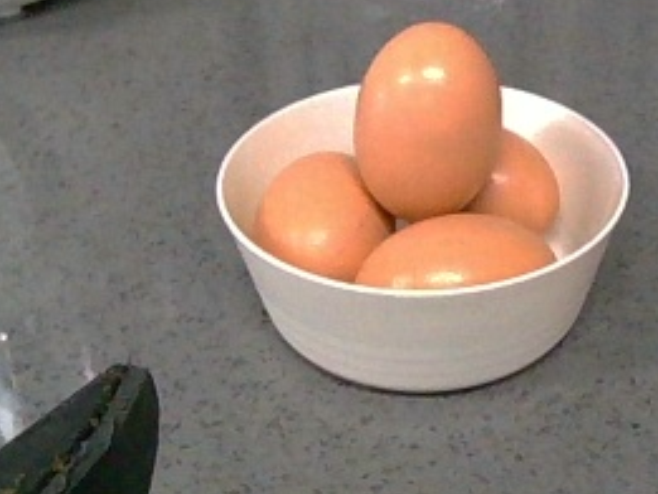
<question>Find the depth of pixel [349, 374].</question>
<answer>about 11.1 inches</answer>
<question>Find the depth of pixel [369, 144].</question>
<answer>about 11.1 inches</answer>
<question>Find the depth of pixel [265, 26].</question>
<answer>about 20.2 inches</answer>
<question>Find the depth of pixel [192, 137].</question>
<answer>about 16.5 inches</answer>
